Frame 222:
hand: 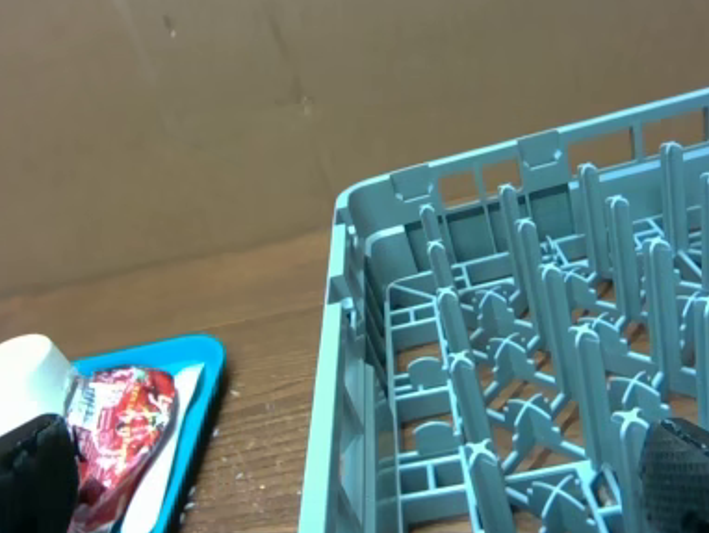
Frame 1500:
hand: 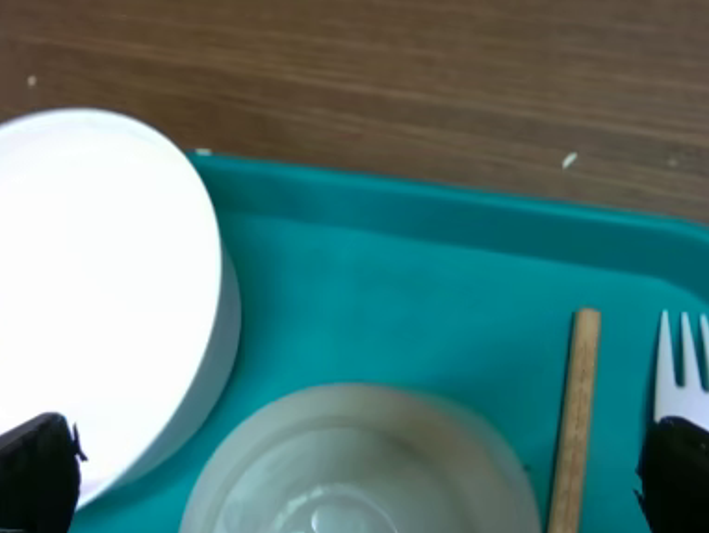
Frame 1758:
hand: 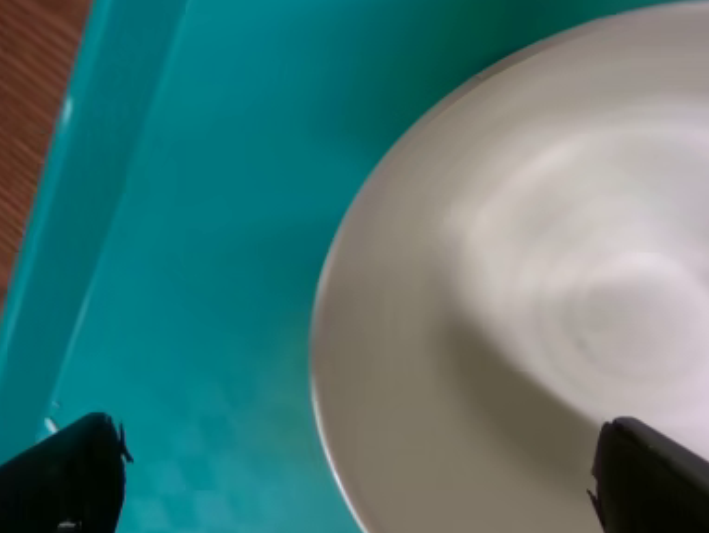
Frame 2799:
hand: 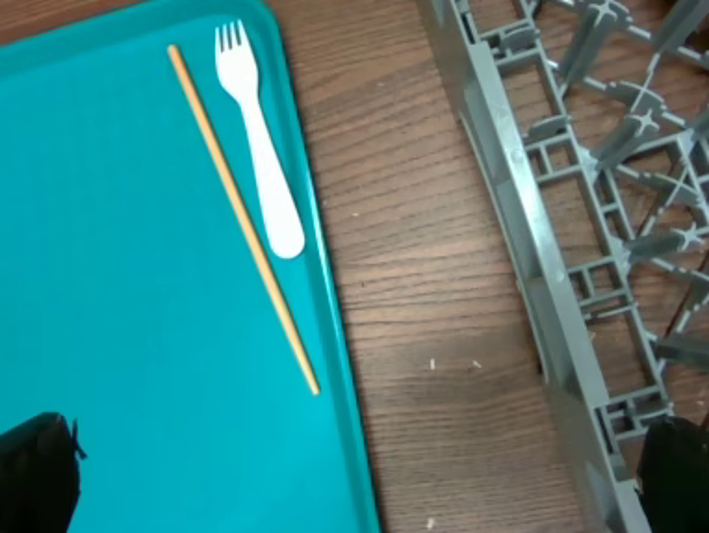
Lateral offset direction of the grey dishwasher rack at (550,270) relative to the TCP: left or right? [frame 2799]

Right.

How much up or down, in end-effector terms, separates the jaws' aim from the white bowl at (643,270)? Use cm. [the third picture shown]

Up 0.5 centimetres.

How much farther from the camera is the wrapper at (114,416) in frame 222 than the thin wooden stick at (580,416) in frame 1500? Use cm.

21.4 centimetres.

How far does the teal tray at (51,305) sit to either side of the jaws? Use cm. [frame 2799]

Left 20.4 centimetres.

